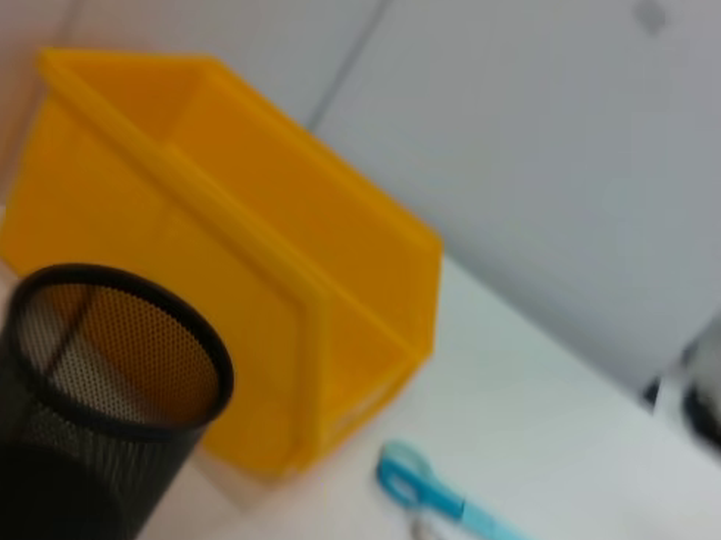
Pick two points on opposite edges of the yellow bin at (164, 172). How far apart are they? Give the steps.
Actual size ≈ 23.2 cm
Opposite edges: (38, 117), (392, 396)
Size in the image = sqrt((392 - 38)^2 + (396 - 117)^2) = 451 px
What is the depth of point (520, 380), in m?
0.69
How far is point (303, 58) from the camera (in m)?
0.74
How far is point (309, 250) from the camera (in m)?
0.53
